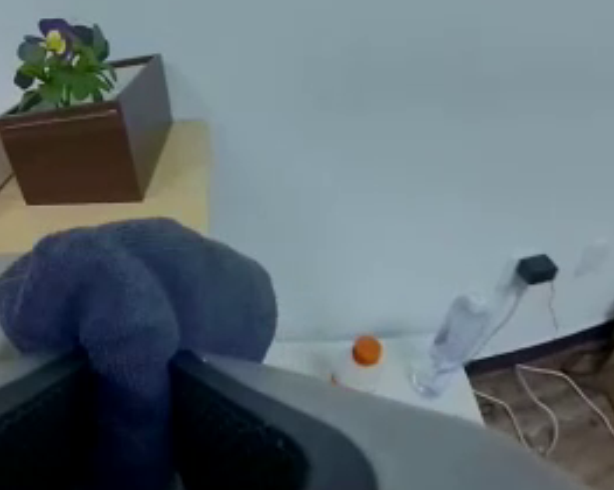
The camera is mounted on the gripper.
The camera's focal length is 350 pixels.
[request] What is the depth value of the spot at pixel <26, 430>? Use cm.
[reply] Close to 6.0 cm.
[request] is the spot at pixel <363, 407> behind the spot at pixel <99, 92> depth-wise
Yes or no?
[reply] No
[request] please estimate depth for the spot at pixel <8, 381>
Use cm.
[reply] Approximately 6.4 cm.
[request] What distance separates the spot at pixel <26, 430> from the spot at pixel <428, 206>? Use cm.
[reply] Close to 63.6 cm.
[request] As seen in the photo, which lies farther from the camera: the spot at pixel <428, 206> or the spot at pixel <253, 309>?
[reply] The spot at pixel <428, 206> is the farther one.
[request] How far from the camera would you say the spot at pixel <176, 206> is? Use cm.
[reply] Approximately 28.9 cm.
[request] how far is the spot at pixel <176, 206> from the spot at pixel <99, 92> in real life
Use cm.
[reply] I get 12.5 cm.
